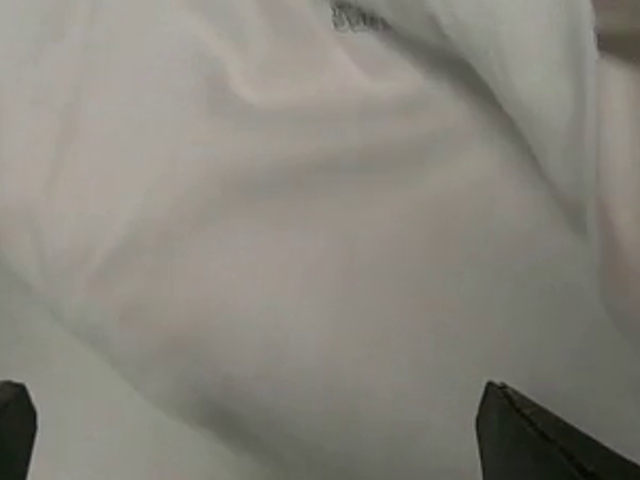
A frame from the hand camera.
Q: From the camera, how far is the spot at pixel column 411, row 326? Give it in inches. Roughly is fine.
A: 9 in
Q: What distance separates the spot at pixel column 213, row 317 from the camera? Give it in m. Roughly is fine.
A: 0.25 m
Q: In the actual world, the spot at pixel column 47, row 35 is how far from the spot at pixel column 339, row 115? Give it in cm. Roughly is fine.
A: 10 cm
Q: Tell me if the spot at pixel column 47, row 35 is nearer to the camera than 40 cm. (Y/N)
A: Y
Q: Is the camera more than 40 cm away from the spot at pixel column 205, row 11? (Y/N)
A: N
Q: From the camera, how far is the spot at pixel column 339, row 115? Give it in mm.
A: 237 mm
